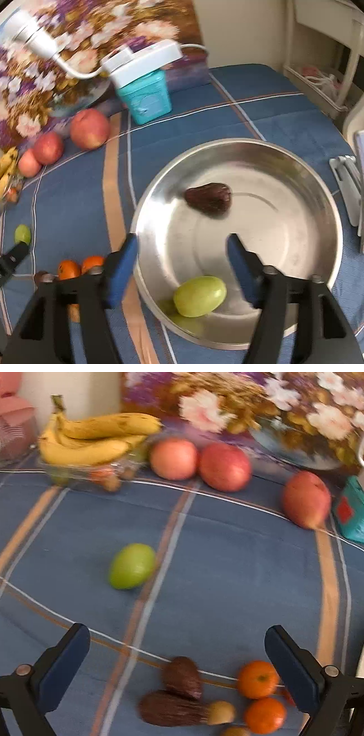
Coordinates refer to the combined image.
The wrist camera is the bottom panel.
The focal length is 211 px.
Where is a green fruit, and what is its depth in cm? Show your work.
Location: (131, 566)
Endpoints: (112, 587), (151, 547)
Span in the image = sqrt((151 - 112)^2 + (587 - 547)^2) = 56 px
Real span ≈ 5.4 cm
Depth = focal length * real span / span in the image = 211 * 5.4 / 56 = 20.3 cm
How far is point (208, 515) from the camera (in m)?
0.257
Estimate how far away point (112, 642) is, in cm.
18.2
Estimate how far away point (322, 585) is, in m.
0.205
